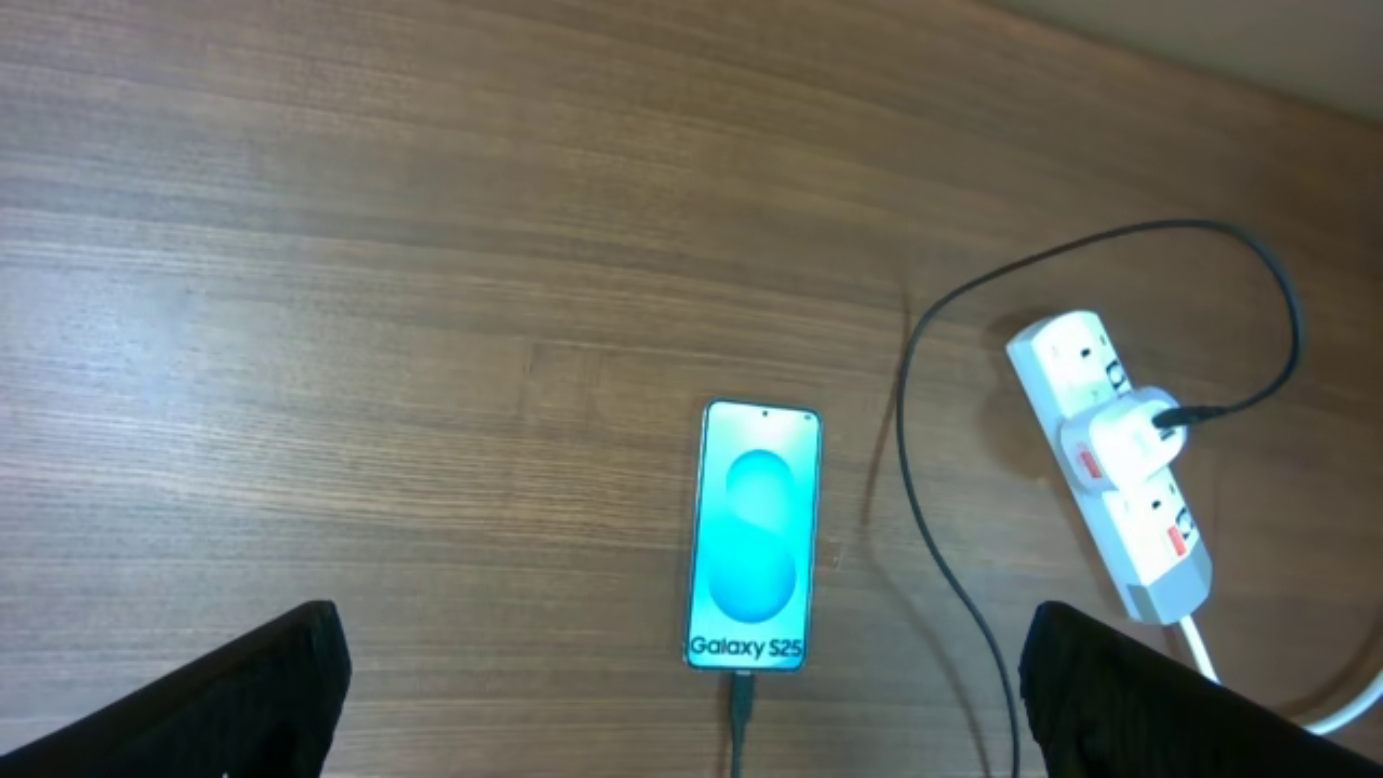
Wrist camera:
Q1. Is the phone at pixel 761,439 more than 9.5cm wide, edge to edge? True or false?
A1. false

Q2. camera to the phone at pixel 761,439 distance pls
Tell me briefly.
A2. It's about 39.8cm away.

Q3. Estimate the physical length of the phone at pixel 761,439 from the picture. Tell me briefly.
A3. Around 14.5cm long.

